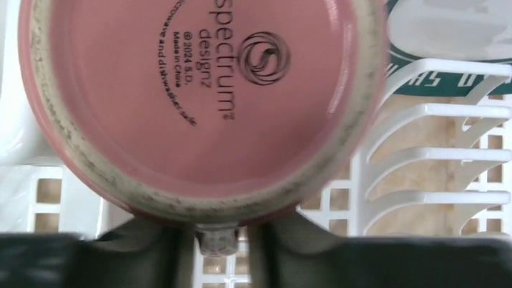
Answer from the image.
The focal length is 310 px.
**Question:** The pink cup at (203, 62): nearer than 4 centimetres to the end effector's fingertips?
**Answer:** No.

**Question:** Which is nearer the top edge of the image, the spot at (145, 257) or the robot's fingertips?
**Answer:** The robot's fingertips.

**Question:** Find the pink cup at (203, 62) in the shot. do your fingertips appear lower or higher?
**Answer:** Lower.

